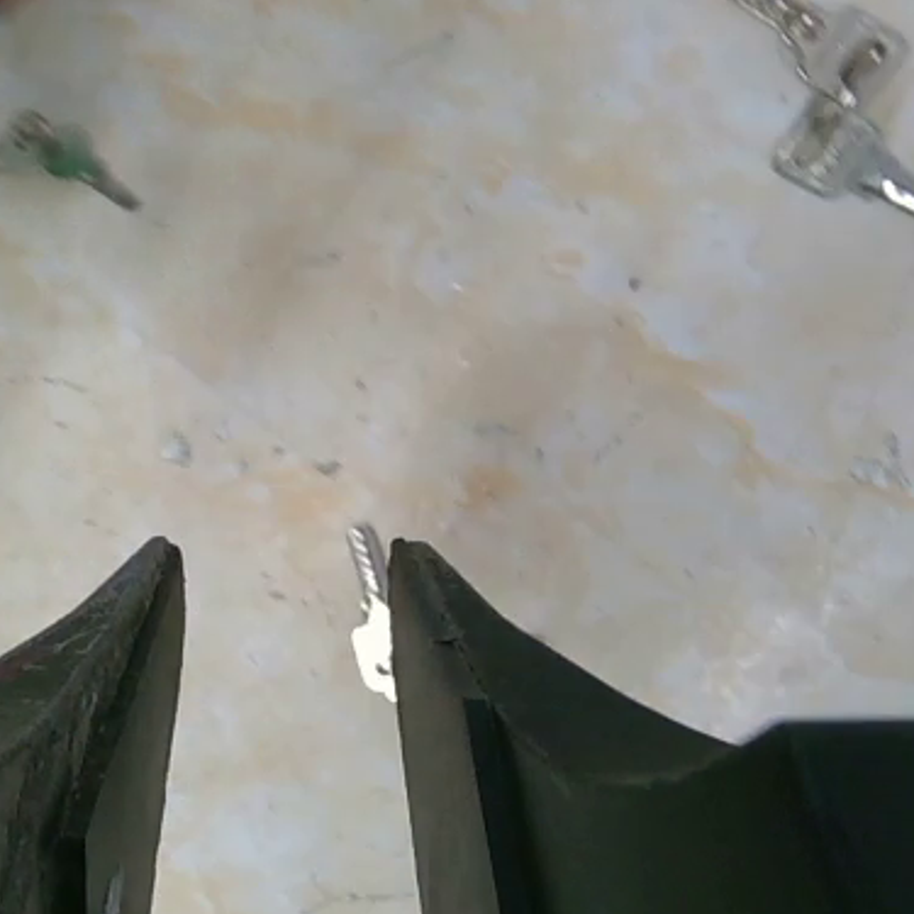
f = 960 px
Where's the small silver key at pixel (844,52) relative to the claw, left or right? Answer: right
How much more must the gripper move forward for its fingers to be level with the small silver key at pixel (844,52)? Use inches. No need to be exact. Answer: 5 inches
